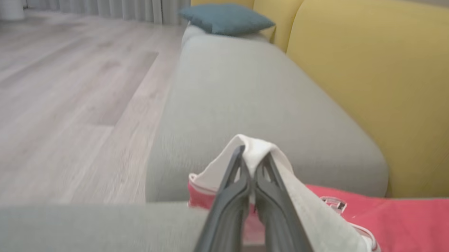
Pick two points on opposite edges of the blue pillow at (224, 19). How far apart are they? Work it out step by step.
Physical size ≈ 53.5 cm
Edge pixels: (187, 19), (269, 19)
Size in pixels = 269 - 187 = 82 px
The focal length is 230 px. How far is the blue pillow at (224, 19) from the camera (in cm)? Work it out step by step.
Distance from the camera = focal length · physical size / size in pixels = 230 · 53.5 / 82 = 150.1 cm
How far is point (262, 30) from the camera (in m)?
1.687
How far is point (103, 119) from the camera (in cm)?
107.7
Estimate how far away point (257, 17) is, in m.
1.521
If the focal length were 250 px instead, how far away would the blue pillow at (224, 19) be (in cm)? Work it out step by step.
Distance from the camera = focal length · physical size / size in pixels = 250 · 53.5 / 82 = 163.1 cm
